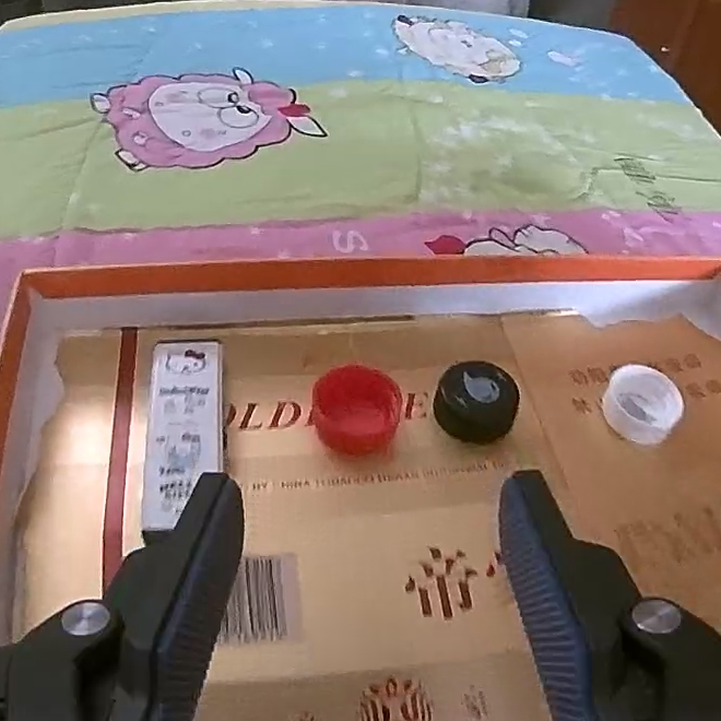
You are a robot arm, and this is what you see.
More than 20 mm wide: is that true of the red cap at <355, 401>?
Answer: Yes.
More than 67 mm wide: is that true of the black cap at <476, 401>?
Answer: No.
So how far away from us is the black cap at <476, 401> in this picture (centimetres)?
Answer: 22.8
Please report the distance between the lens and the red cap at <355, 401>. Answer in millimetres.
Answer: 228
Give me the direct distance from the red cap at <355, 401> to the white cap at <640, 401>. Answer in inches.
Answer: 4.2
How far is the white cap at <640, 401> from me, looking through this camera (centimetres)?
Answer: 23.6
